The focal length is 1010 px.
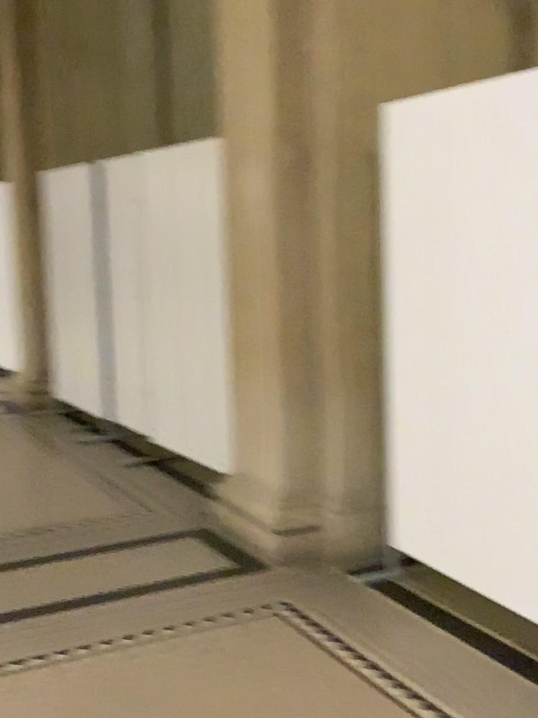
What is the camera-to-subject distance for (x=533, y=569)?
10.9 ft

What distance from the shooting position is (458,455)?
364 centimetres

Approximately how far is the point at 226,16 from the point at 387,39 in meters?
0.71

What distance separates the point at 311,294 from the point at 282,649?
5.08ft

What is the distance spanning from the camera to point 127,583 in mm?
4161

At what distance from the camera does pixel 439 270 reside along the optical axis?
365 cm

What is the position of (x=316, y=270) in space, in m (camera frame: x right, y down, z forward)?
(0.20, -0.38, 4.32)

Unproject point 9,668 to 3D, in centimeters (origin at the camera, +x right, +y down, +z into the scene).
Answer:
(-88, 105, 340)

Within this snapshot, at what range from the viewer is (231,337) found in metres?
4.56

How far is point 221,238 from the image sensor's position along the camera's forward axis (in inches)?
180

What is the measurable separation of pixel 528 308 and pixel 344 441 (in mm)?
1342

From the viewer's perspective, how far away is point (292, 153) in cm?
429

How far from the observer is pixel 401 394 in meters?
3.95

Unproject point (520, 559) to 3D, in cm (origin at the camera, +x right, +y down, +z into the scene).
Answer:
(84, 67, 339)

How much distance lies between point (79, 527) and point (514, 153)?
9.24 ft

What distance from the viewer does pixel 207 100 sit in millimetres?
4845
